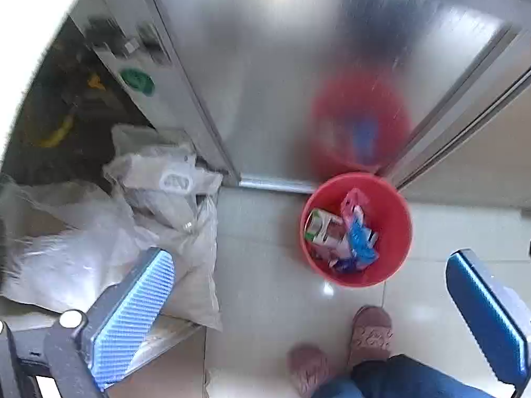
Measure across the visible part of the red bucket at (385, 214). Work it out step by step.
Physical span: about 22.7 cm
Edges: (298, 230), (412, 230)
Span in pixels = 412 - 298 = 114 px
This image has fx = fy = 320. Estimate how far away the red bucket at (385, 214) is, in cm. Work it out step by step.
Depth = focal length * physical span / span in pixels = 320 * 22.7 / 114 = 63.7 cm
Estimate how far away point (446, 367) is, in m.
0.67
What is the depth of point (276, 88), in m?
0.35
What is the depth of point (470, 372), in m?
0.66
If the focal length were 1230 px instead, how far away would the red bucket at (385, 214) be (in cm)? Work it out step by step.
Depth = focal length * physical span / span in pixels = 1230 * 22.7 / 114 = 244.9 cm
